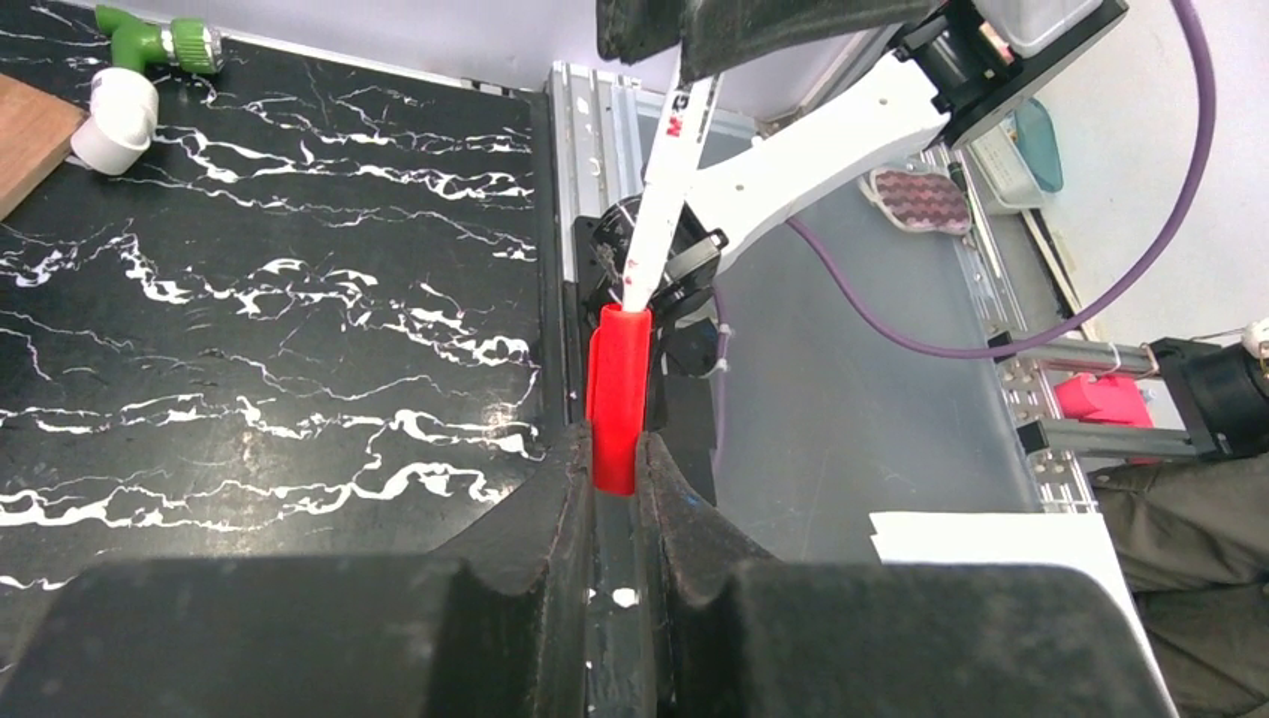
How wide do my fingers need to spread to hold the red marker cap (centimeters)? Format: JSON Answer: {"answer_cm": 1.2}
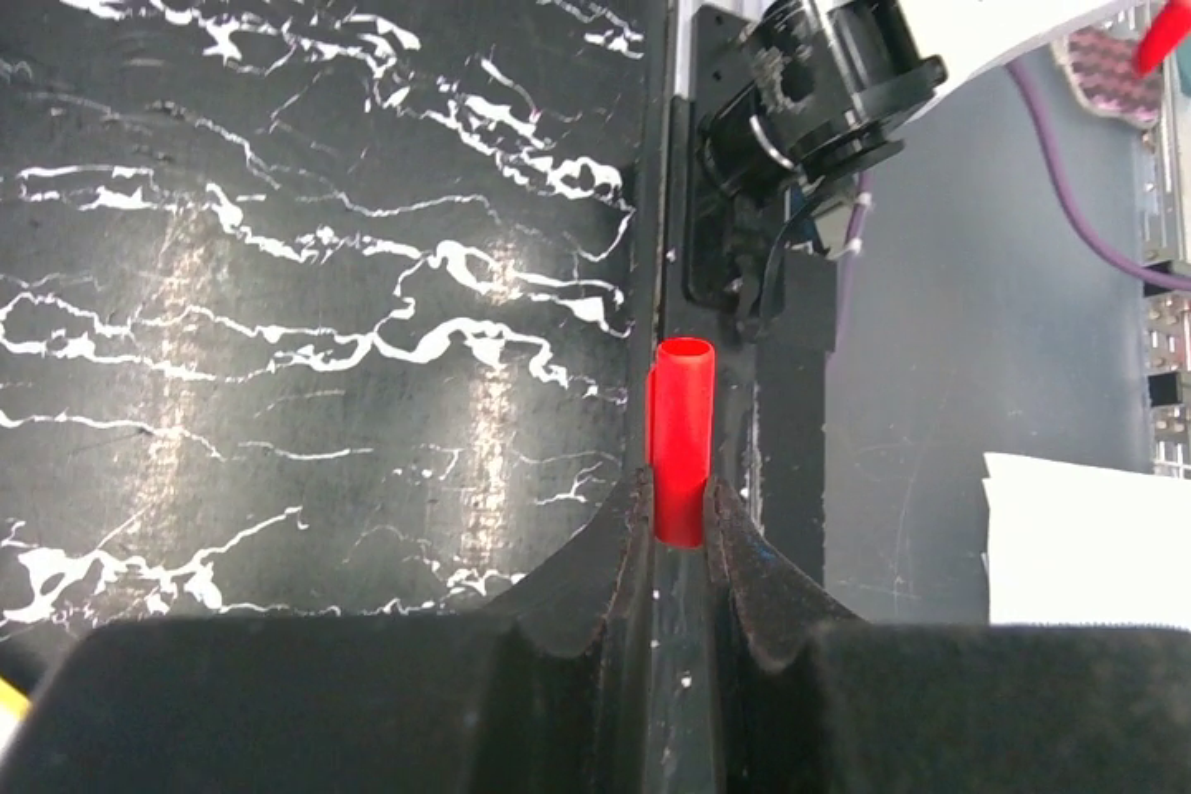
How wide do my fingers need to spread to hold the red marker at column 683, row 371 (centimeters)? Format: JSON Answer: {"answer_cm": 1.2}
